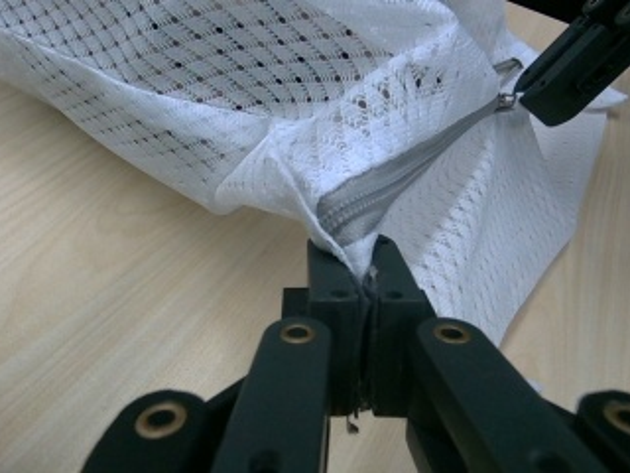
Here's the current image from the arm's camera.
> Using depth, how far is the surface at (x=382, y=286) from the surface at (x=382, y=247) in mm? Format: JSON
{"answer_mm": 27}
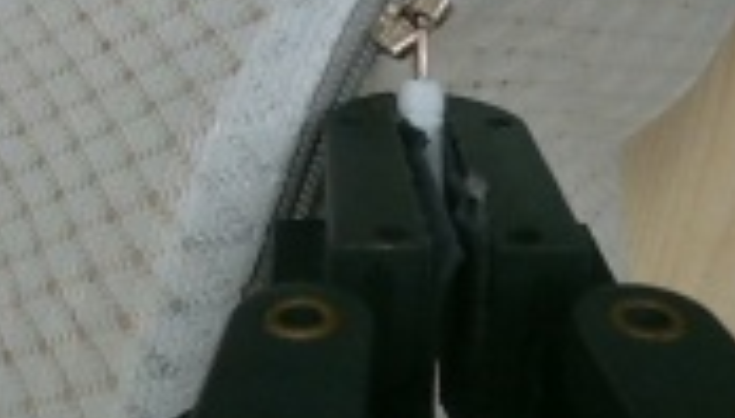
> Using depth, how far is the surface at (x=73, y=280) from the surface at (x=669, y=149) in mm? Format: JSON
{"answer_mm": 133}
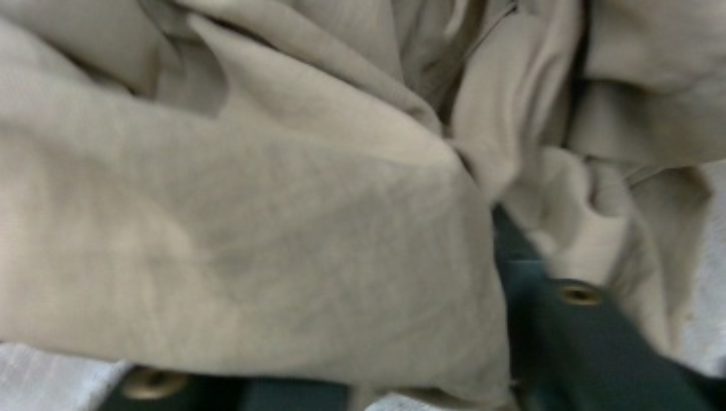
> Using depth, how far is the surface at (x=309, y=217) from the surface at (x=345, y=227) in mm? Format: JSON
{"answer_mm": 6}
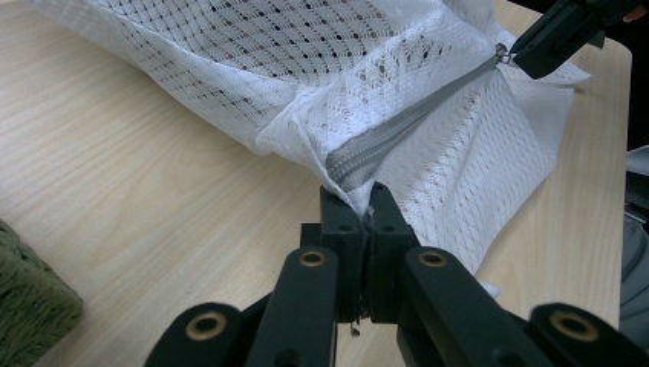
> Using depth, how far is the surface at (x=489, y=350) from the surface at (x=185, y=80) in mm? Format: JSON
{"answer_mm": 197}
